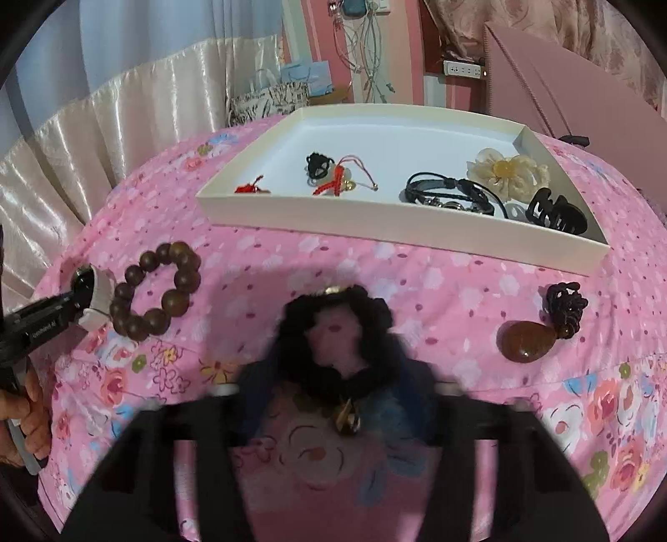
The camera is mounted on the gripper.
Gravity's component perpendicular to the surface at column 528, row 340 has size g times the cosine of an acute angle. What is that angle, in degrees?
3°
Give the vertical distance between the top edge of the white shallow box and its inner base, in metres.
0.03 m
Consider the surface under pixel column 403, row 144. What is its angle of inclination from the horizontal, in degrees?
3°
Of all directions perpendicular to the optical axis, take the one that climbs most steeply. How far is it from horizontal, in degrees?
42°
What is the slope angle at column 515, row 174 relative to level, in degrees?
25°
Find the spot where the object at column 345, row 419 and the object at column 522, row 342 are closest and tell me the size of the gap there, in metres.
0.08 m
